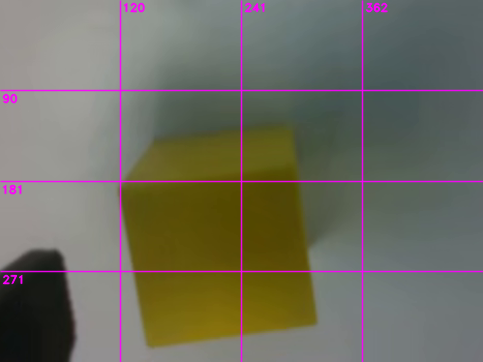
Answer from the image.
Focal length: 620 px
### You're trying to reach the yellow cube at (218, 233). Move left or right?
left

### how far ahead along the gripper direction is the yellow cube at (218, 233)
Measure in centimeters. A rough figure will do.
2

